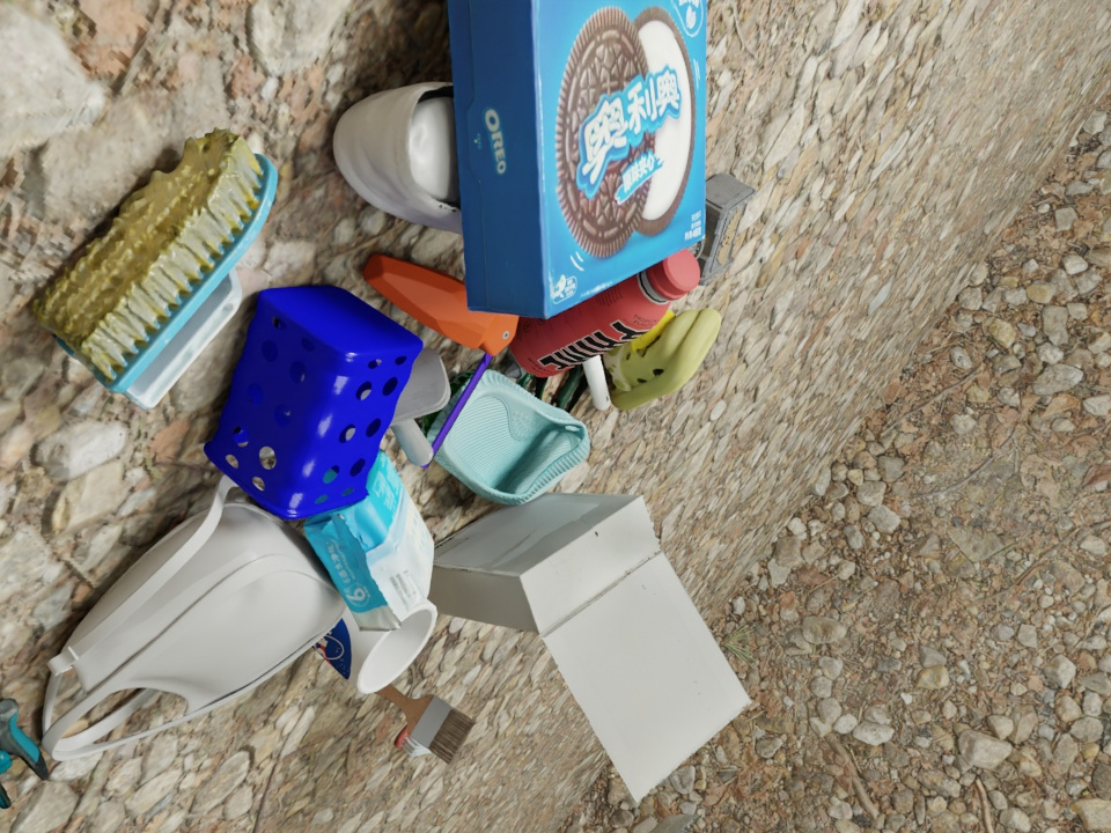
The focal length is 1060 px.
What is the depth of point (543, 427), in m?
1.050
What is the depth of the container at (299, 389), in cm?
64.7
